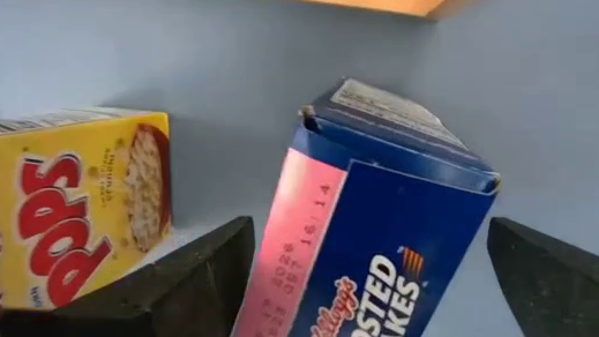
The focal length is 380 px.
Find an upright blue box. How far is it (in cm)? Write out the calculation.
Location: (369, 257)
Edges: (267, 218), (453, 276)
Size in the image = √((453 - 267)² + (276 - 218)²) = 195 px
Physical size ≈ 3.8 cm
Distance from the camera = focal length × physical size / size in the image = 380 × 3.8 / 195 = 7.4 cm
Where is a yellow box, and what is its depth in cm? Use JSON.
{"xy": [60, 206], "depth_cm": 13.3}
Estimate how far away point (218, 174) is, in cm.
20.2
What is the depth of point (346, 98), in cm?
11.1
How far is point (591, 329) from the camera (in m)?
0.069
